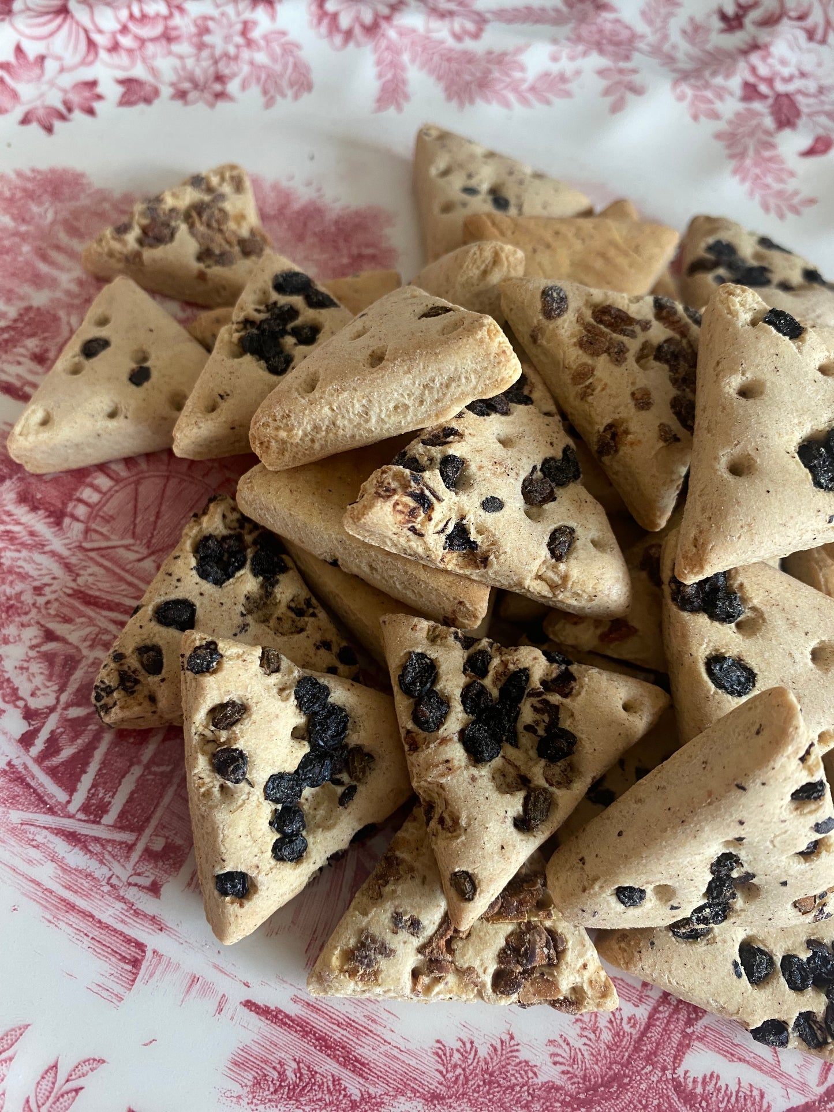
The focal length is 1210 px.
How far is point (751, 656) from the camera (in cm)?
20.2
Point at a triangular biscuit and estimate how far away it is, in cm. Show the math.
Pixel: (501, 746)
Edges: (466, 929), (522, 646)
Size in the image = sqrt((522 - 466)**2 + (929 - 646)**2) = 288 px
True size ~ 4.7 cm
Depth = focal length * true size / size in the image = 1210 * 4.7 / 288 = 19.7 cm
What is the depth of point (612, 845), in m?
0.189
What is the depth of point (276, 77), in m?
0.269
